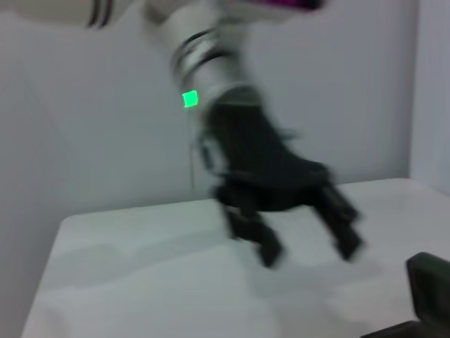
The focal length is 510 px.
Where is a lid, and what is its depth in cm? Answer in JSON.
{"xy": [428, 270], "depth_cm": 40.5}
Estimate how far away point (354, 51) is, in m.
0.844
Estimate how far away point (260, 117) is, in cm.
43.8
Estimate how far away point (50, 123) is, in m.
0.785
